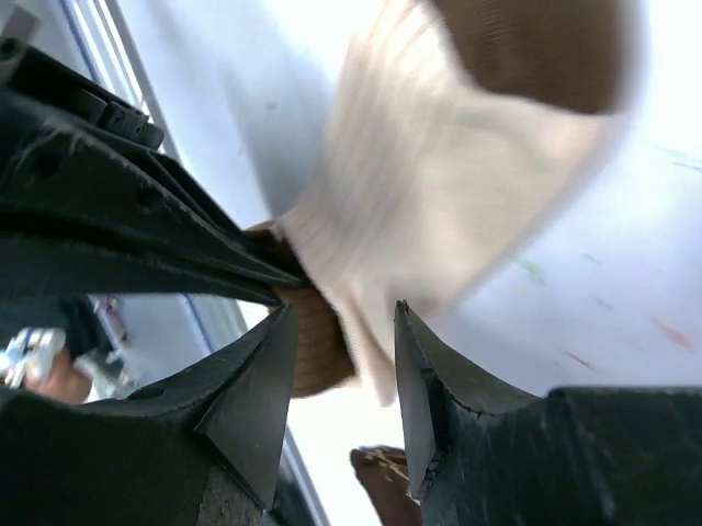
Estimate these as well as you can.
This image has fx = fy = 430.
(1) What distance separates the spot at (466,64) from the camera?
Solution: It's 4.5 in away.
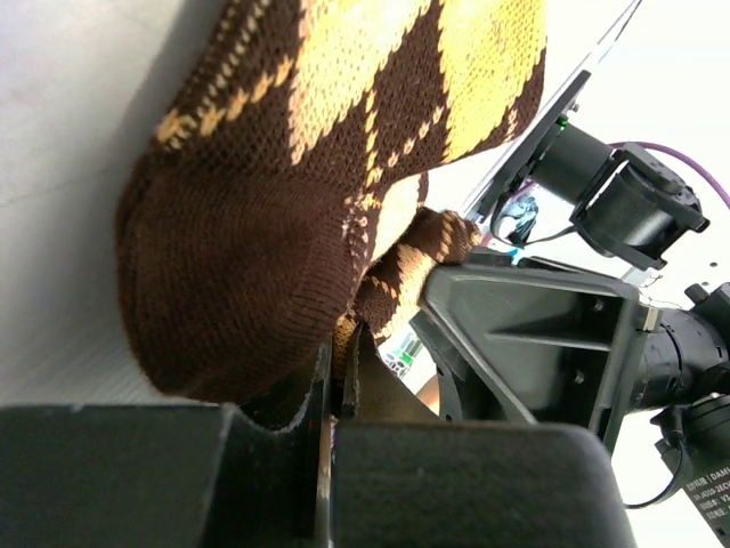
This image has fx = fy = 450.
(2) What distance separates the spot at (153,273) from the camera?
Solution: It's 2.6 in away.
